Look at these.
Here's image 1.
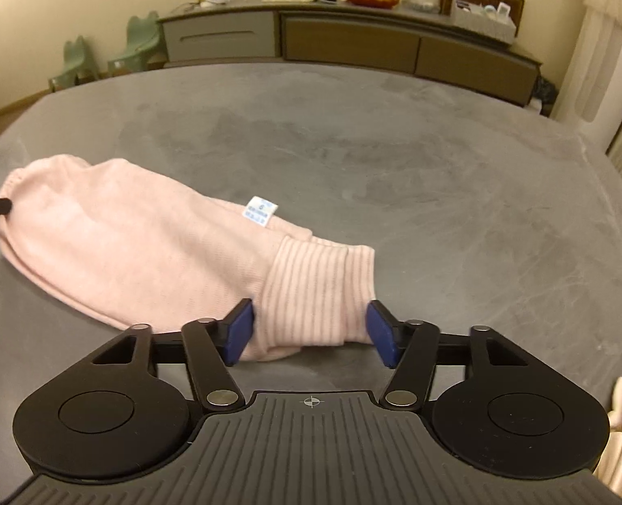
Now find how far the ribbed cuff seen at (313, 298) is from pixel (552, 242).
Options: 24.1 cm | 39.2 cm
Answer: 24.1 cm
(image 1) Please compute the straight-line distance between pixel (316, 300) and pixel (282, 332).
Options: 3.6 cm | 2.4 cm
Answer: 2.4 cm
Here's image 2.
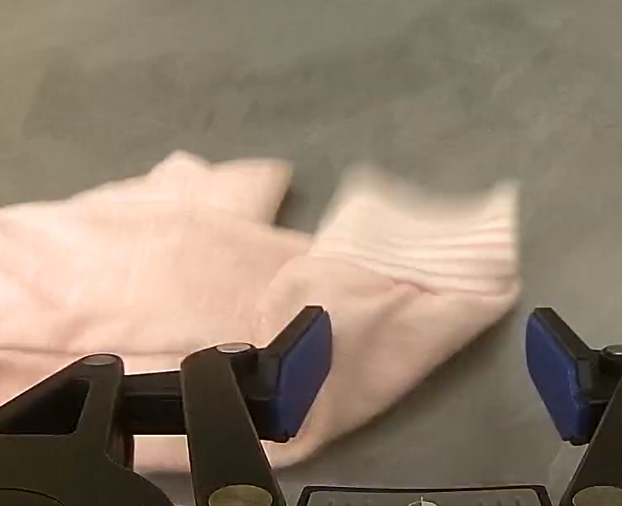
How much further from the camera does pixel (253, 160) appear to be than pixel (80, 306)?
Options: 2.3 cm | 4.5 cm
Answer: 4.5 cm
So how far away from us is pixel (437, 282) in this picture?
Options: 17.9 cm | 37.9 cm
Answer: 17.9 cm
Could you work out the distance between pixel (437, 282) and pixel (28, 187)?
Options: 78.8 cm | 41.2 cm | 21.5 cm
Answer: 21.5 cm
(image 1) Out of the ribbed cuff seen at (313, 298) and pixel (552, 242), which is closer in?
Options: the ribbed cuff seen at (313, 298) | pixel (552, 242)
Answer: the ribbed cuff seen at (313, 298)
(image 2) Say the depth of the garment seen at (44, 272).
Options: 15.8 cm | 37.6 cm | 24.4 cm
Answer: 24.4 cm
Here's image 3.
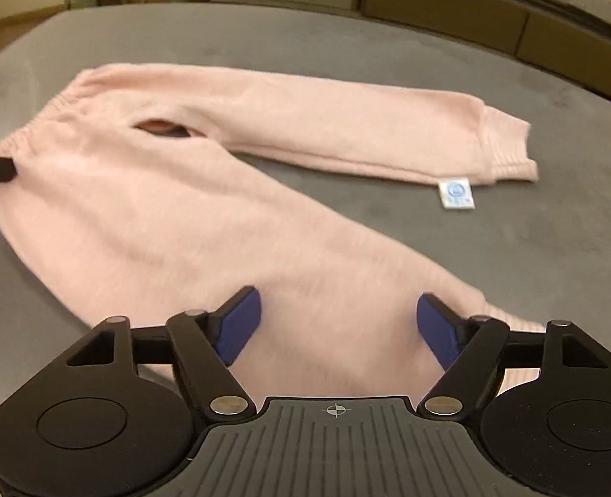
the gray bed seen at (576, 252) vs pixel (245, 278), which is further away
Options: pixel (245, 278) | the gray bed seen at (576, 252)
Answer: the gray bed seen at (576, 252)
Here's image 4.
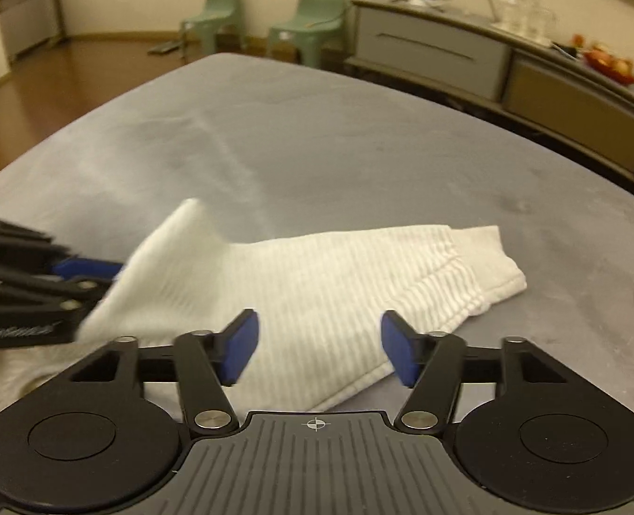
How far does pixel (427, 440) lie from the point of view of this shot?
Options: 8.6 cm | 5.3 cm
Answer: 5.3 cm
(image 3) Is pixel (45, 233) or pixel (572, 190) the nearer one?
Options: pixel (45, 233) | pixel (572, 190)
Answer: pixel (45, 233)
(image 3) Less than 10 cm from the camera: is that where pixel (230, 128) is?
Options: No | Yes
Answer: No
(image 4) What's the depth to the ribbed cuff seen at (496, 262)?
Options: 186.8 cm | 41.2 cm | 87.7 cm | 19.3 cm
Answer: 19.3 cm
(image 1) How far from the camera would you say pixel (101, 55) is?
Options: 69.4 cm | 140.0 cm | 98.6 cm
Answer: 140.0 cm
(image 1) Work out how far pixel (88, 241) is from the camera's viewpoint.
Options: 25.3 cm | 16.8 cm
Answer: 16.8 cm
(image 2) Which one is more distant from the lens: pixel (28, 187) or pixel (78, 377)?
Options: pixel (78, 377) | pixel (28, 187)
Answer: pixel (28, 187)
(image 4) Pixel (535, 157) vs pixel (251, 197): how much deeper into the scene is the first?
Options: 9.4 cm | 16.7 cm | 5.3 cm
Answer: 5.3 cm
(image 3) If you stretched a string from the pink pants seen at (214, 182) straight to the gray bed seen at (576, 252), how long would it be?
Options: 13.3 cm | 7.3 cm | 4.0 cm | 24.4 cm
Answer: 24.4 cm
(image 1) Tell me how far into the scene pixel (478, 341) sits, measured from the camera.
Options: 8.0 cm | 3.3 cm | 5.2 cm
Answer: 8.0 cm
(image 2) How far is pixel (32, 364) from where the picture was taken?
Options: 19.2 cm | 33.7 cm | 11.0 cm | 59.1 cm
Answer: 19.2 cm
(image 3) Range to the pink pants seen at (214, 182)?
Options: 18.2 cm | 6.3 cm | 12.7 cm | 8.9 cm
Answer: 18.2 cm
